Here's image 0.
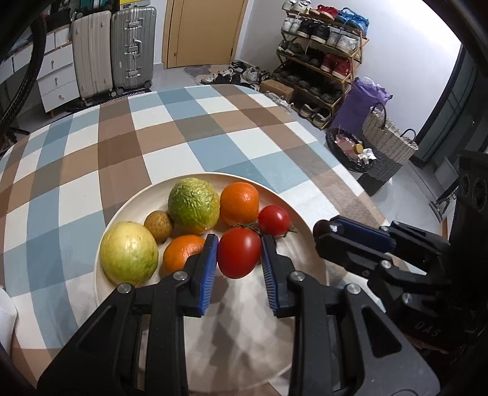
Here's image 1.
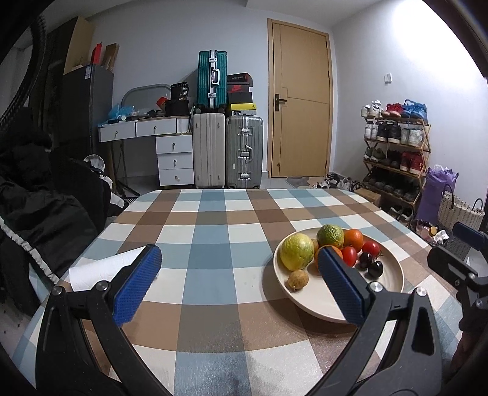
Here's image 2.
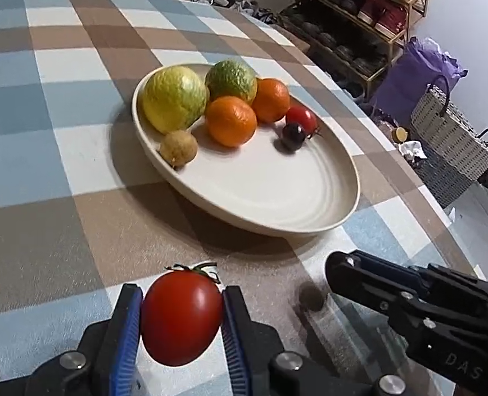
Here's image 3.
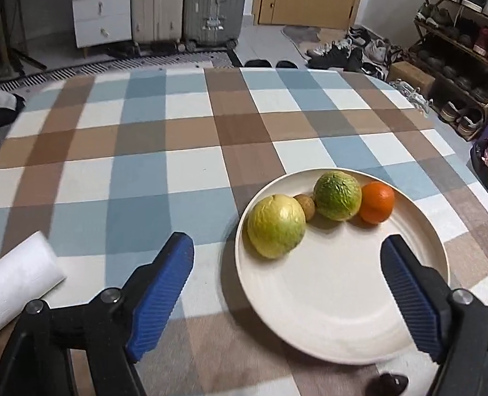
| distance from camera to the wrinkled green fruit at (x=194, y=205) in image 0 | 14 centimetres |
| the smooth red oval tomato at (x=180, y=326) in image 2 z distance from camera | 10 centimetres |
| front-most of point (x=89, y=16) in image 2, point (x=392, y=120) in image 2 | point (x=89, y=16) in image 2 |
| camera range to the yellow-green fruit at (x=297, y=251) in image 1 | 22 centimetres |
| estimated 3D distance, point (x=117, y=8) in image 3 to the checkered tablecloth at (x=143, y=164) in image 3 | 146 centimetres |
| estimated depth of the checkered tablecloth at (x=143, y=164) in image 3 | 32 centimetres |
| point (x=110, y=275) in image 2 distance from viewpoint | 17 centimetres |
